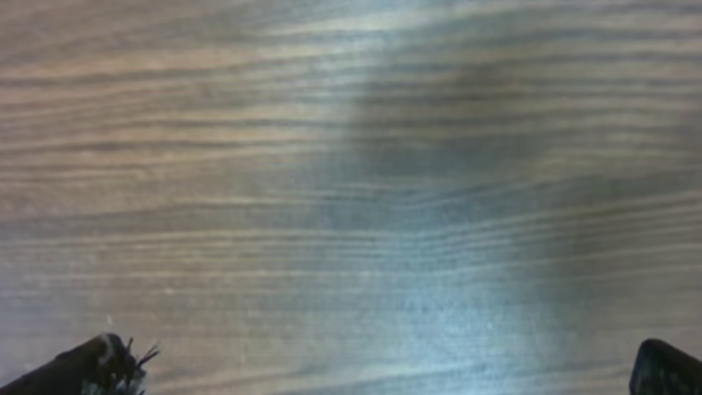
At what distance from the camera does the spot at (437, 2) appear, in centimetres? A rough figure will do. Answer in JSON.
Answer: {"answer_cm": 18}
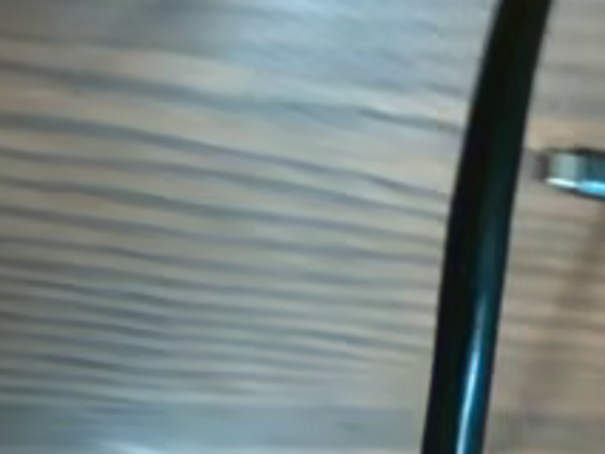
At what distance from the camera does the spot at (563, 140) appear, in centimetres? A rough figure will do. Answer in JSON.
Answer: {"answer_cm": 20}
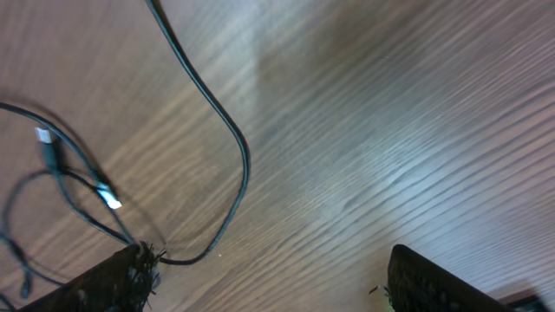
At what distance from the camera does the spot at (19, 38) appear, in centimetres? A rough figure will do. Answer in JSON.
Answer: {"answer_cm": 21}
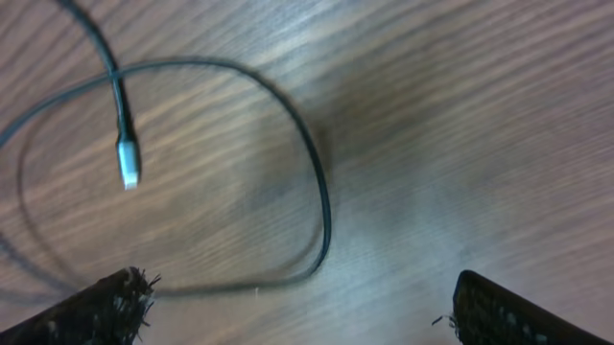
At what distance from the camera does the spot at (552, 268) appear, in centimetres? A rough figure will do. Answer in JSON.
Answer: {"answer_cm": 19}
